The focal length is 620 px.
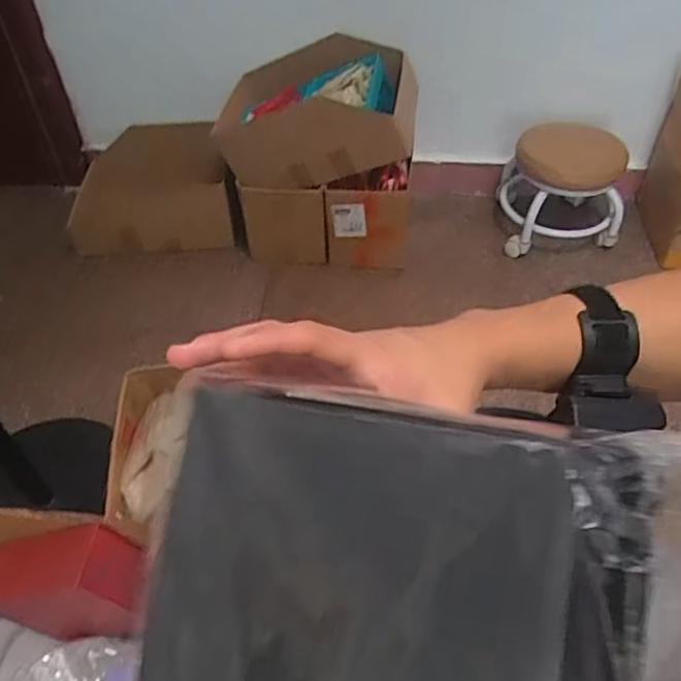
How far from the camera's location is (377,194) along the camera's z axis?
4.873ft

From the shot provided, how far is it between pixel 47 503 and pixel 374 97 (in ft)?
3.850

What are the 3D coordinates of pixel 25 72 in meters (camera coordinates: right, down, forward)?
(-0.845, -0.718, 1.658)

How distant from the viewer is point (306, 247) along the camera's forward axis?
5.242 ft

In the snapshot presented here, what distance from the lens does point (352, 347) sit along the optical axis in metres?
0.324

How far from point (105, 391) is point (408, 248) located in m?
0.808

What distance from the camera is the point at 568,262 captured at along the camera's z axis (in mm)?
1675

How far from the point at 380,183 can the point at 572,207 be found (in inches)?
21.11

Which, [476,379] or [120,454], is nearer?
[476,379]

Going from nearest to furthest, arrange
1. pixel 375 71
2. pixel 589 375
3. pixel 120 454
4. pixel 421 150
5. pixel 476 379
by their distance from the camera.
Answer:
pixel 476 379
pixel 589 375
pixel 120 454
pixel 375 71
pixel 421 150

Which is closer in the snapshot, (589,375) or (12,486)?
(589,375)

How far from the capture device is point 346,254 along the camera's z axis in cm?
161.3

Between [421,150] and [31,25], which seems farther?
[421,150]

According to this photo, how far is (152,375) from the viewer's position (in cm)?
113.1

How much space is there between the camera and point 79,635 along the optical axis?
2.442 feet

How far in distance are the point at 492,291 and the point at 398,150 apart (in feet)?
1.530

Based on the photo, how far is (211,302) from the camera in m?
1.494

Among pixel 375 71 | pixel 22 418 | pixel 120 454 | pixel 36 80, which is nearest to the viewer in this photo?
pixel 120 454

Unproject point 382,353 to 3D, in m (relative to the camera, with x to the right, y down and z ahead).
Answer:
(0.022, 0.007, 0.332)

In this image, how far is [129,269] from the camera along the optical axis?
4.814ft

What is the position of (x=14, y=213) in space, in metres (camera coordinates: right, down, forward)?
(-0.955, -0.374, 1.815)

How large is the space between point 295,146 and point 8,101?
0.871m

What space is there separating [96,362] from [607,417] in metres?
1.241
